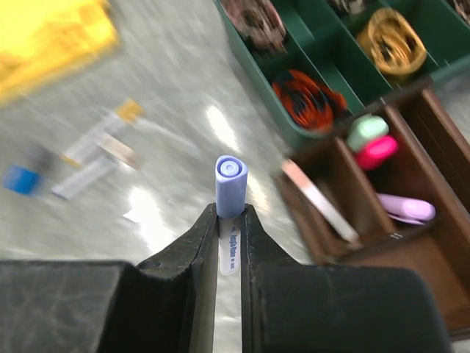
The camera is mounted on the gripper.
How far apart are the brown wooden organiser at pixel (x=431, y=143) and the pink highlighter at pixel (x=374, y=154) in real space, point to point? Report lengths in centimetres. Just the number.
5.4
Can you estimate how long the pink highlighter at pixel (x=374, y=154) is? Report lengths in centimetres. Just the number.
3.8
